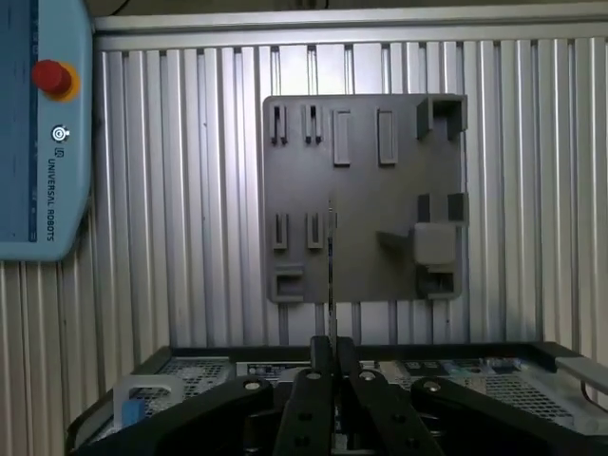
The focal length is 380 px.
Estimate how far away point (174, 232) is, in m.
0.40
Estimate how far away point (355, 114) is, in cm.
39.0
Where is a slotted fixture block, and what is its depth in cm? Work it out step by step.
Position in the image: (381, 154)
Edge pixels: (364, 95), (366, 300)
Size in pixels = √((366 − 364)² + (300 − 95)²) = 205 px
Actual size ≈ 21.5 cm
Depth = focal length × actual size ÷ size in pixels = 380 × 21.5 ÷ 205 = 39.9 cm
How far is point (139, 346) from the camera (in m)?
0.40
